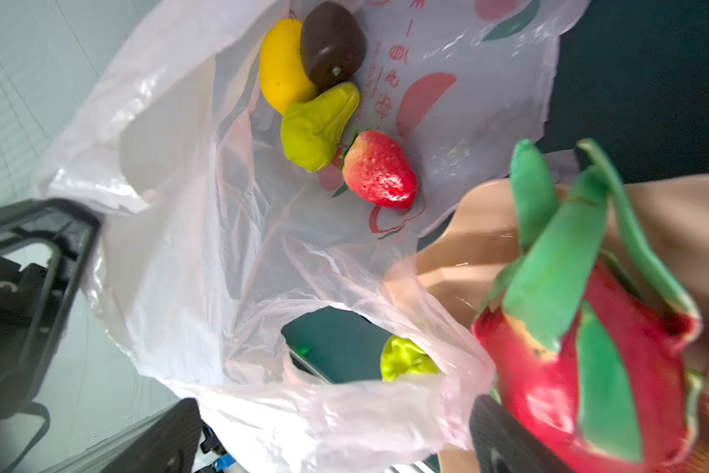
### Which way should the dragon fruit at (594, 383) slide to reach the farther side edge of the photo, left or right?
Left.

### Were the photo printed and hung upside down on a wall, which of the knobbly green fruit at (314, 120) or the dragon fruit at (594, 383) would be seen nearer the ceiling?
The dragon fruit.

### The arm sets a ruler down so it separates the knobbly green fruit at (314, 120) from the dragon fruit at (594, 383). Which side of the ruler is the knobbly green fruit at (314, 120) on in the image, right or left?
Left.

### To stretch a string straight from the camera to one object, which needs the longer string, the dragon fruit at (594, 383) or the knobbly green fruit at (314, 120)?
The knobbly green fruit.

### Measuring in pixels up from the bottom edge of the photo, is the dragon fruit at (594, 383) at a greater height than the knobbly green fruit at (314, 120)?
No.

